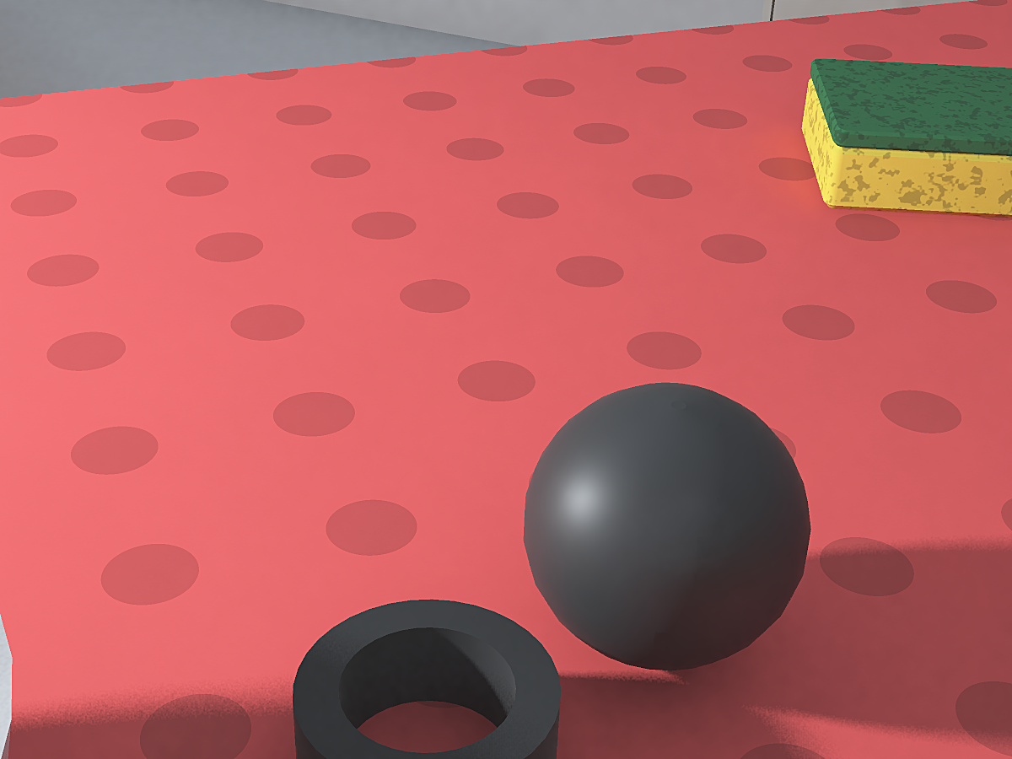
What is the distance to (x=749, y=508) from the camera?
263mm

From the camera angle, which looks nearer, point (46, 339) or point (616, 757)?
point (616, 757)

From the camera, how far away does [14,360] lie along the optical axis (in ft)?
1.273

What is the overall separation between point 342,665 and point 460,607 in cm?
2.7

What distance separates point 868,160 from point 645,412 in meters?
0.237

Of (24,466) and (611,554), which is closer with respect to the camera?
(611,554)

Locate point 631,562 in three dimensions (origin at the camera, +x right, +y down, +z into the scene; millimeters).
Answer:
(23, 33, 261)

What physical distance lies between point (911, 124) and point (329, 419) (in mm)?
230

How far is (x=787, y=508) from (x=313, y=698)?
0.094 metres

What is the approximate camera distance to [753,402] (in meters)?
0.381

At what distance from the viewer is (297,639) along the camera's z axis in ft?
0.977

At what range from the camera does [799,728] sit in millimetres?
281

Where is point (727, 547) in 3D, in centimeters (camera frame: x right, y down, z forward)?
(4.0, 3.0, 26.1)

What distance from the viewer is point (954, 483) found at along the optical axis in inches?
13.88

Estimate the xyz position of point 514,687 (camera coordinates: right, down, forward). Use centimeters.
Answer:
(0.1, 5.7, 26.4)

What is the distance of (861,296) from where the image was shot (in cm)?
43.4

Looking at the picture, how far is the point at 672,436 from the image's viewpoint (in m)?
0.266

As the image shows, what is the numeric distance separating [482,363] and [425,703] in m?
0.131

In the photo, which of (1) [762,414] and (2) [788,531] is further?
(1) [762,414]

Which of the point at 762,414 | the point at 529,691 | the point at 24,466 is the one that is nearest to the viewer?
the point at 529,691

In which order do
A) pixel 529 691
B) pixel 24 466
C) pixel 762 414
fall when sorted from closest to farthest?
pixel 529 691 < pixel 24 466 < pixel 762 414

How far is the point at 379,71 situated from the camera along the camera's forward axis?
588mm

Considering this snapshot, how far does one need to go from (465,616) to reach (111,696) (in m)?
0.072
